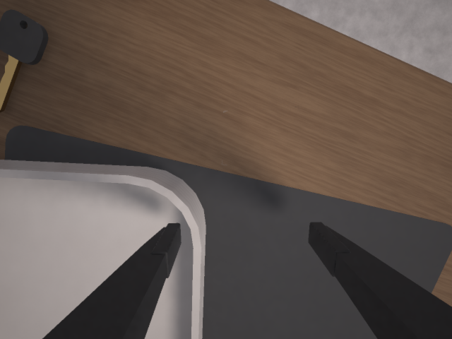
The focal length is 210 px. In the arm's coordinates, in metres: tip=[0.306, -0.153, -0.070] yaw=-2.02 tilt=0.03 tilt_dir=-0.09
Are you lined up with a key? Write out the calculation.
Key: pixel (19, 48)
Spot straight below the gripper: (241, 215)
Offset right in the image: about -0.119 m
Offset up in the image: about 0.094 m
Image right, in the arm's axes = (cos(yaw), sin(yaw)) = (cos(-2.02), sin(-2.02)) = (-0.434, -0.901)
Image up, in the arm's axes = (-sin(yaw), cos(yaw)) = (0.901, -0.434)
Move = offset right * image right + offset up * image up = -0.119 * (-0.434, -0.901) + 0.094 * (0.901, -0.434) = (0.136, 0.066) m
Goal = tip + move = (0.306, -0.153) + (0.136, 0.066) = (0.442, -0.087) m
Length of the move = sqrt(0.136^2 + 0.066^2) = 0.151 m
Lined up (within 0.02 m)? 0.151 >= 0.02, so no
